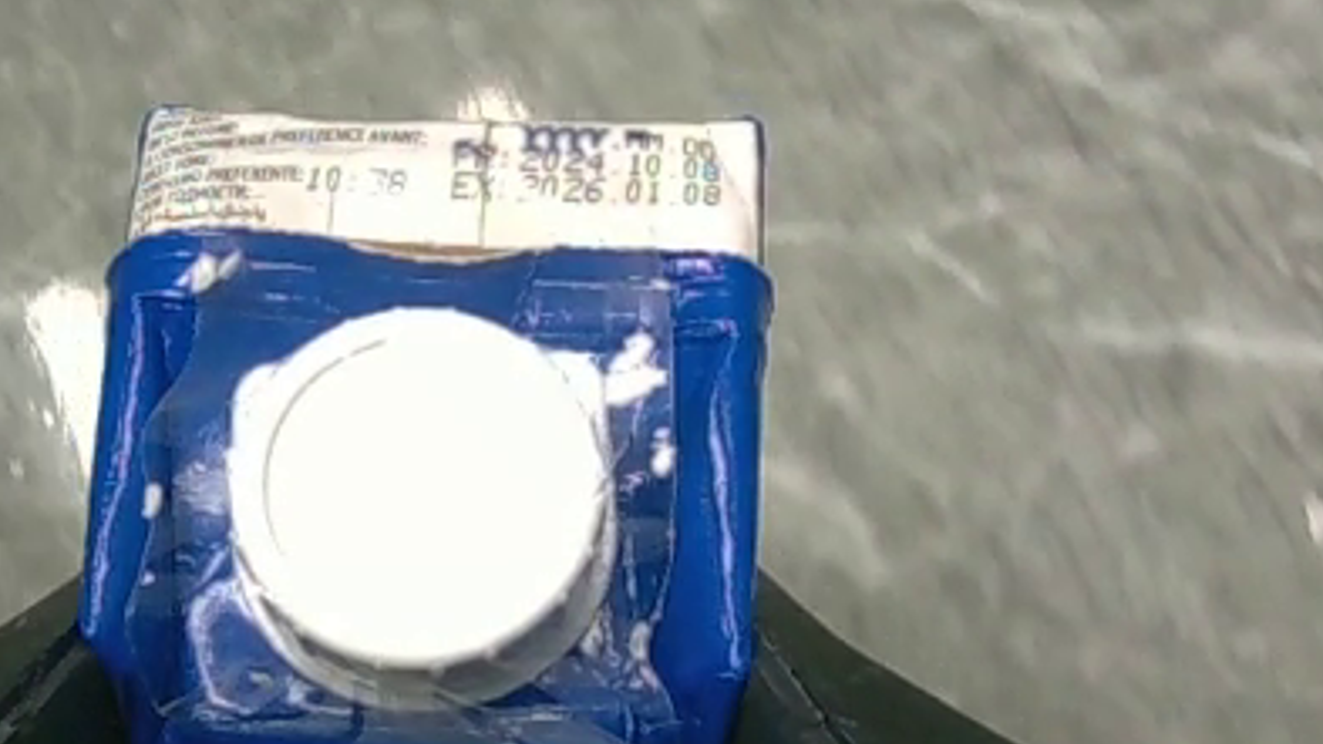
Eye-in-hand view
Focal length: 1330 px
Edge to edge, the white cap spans 3 cm.
